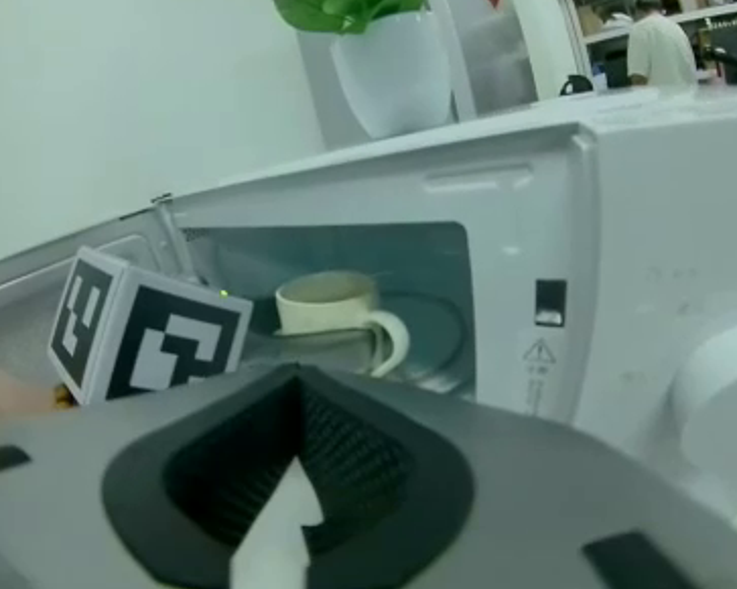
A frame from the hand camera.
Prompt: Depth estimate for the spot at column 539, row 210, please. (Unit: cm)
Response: ~10.2 cm

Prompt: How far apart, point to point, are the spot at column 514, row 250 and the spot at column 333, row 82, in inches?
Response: ~35.1 in

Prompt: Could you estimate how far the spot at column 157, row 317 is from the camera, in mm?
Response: ~109 mm

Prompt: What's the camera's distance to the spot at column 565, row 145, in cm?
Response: ~8.5 cm

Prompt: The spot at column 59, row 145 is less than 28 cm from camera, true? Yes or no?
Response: no

